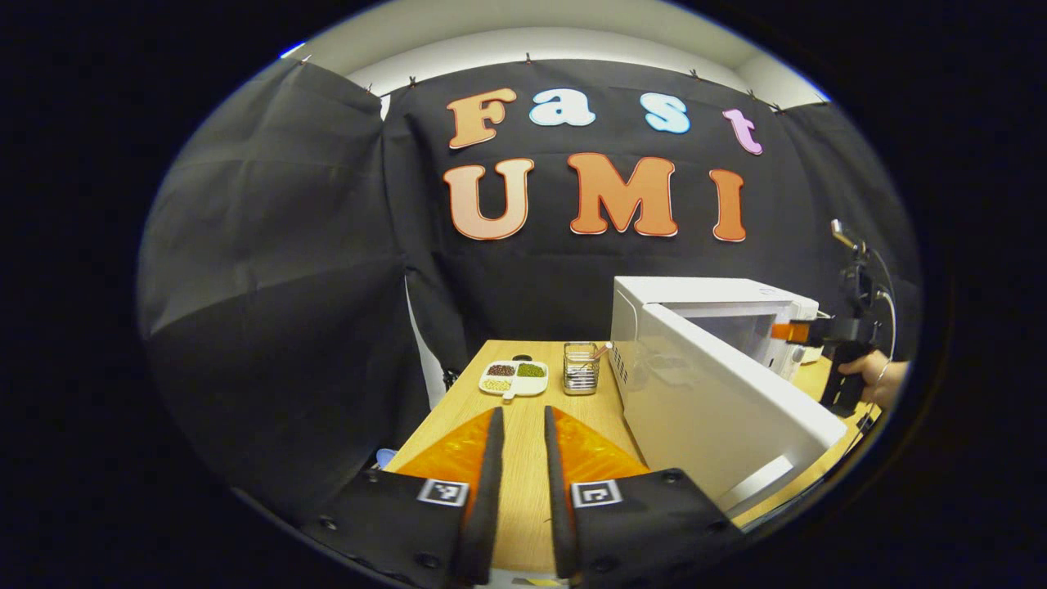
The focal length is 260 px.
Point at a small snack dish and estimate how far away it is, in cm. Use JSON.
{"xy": [514, 377], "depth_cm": 59.4}
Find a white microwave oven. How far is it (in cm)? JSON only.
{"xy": [725, 424], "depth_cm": 14.9}
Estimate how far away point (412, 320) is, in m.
1.006
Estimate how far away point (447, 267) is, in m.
0.969
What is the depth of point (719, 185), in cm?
65.7
